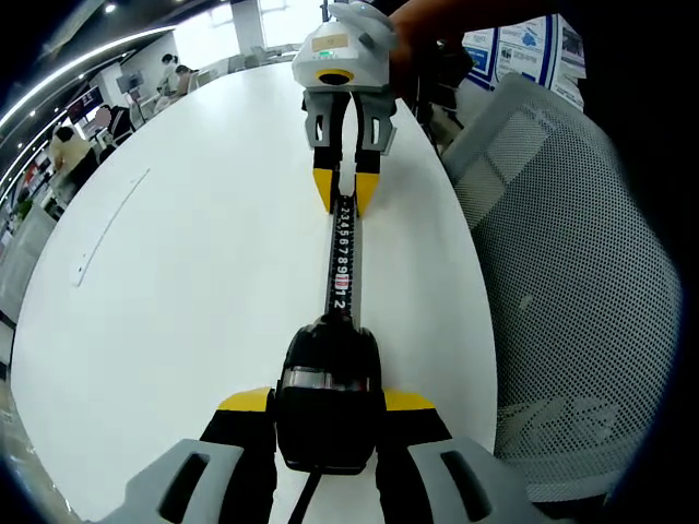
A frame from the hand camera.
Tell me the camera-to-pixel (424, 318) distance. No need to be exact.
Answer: 18cm
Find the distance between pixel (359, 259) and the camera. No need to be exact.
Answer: 21cm
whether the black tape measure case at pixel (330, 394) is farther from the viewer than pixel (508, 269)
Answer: no
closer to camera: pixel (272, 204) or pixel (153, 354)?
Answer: pixel (153, 354)
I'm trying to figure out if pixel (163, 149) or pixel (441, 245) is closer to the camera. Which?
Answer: pixel (441, 245)
